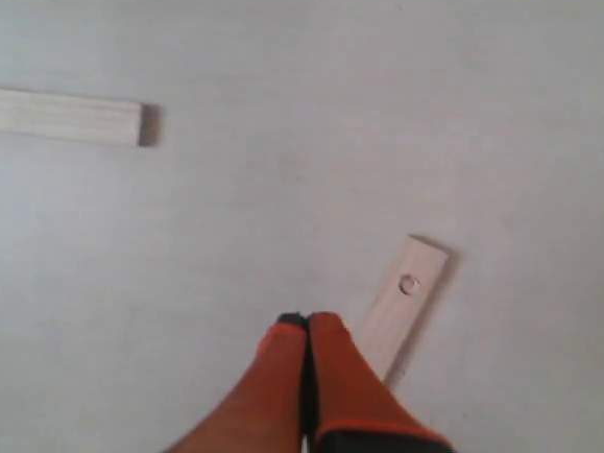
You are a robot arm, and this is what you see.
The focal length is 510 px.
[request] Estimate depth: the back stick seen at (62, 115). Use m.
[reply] 0.214 metres.
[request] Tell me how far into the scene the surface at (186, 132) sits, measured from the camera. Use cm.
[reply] 21.3 centimetres.
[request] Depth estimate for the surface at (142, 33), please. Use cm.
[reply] 21.1 centimetres.
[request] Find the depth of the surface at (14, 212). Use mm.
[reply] 226 millimetres.
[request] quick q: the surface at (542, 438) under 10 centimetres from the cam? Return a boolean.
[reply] False
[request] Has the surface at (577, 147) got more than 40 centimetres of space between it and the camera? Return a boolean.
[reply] False
